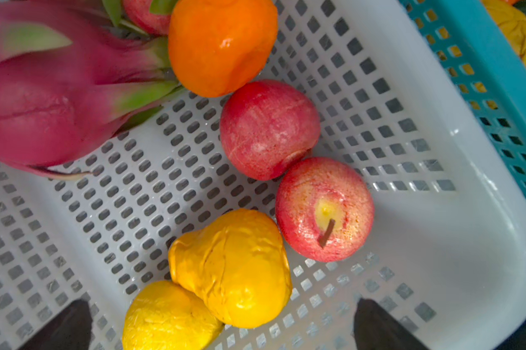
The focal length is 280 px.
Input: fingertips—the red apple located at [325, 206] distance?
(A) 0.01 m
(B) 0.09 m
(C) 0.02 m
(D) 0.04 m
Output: (B)
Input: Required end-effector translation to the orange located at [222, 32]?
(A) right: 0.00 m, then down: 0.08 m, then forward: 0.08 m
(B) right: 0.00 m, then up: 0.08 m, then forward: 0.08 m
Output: (B)
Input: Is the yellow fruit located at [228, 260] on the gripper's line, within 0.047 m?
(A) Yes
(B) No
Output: (A)
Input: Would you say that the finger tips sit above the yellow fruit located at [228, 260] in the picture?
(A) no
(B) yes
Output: (A)
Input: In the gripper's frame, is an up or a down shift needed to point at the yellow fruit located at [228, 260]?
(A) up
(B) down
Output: (B)
